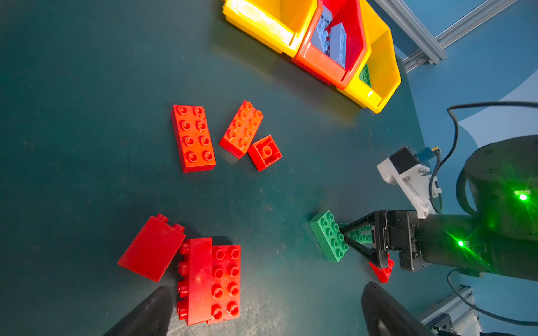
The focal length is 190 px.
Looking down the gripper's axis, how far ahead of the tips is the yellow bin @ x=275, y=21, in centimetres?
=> 27.0
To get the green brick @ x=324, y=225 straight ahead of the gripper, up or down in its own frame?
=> down
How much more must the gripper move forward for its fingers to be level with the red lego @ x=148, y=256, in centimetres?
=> 4.6
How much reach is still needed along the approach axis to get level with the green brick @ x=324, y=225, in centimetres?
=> 14.6
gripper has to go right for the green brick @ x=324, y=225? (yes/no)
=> Yes.
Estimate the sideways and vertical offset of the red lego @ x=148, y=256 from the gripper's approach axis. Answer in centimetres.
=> left by 8.9, down by 2.6
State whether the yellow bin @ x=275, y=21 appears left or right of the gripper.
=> right
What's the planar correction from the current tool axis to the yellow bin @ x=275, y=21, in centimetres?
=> right by 1.9, up by 15.7
